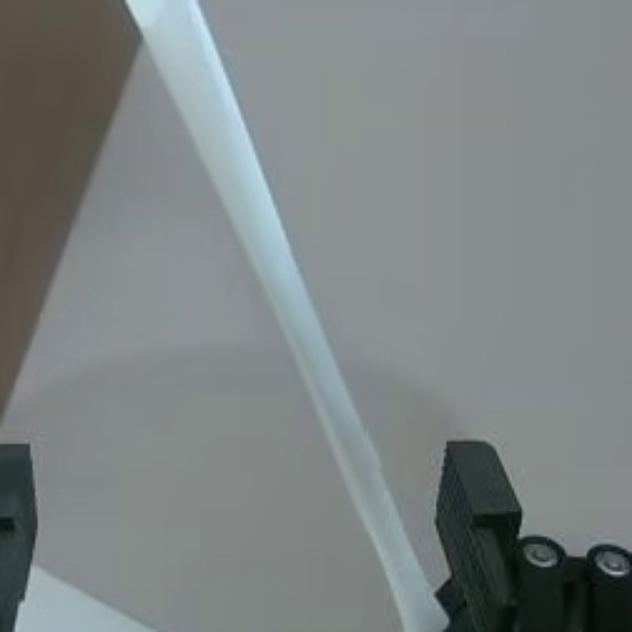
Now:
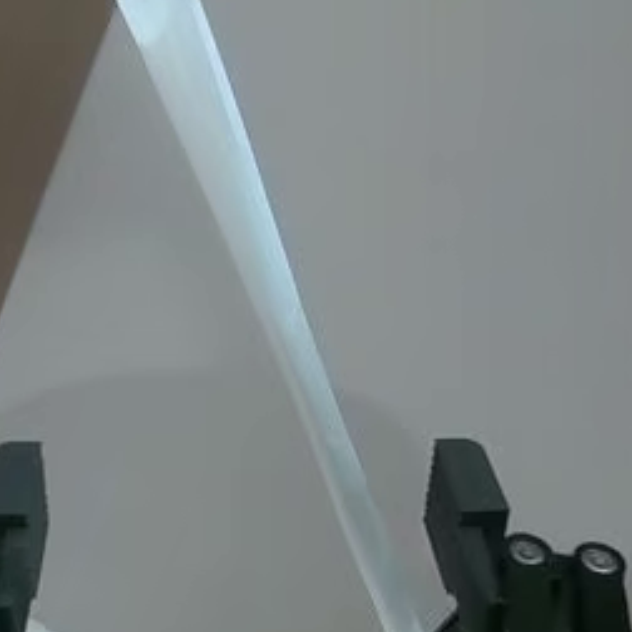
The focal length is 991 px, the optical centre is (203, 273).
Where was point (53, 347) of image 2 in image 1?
[98, 329]
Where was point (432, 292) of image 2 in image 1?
[469, 275]
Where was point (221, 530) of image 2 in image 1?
[261, 508]
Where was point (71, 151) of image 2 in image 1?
[114, 138]
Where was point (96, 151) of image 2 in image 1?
[139, 138]
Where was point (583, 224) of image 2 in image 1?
[619, 207]
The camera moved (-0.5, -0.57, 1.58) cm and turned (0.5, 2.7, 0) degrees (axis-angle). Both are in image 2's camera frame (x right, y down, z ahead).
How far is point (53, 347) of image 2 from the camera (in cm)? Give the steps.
In image 1: (98, 329)
Lens distortion: small
Without the rotation = (98, 329) rotated by (-0.5, -2.7, 0) degrees = (50, 338)
Shift in y = 338 − 347 = -9 px, too small to triangulate
Estimated depth ≈ 71.7 cm
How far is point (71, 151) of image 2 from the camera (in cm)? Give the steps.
In image 1: (114, 138)
Lens distortion: small
Without the rotation = (114, 138) rotated by (-0.5, -2.7, 0) degrees = (67, 146)
Shift in y = 146 − 151 = -5 px, too small to triangulate
Estimated depth ≈ 69.8 cm
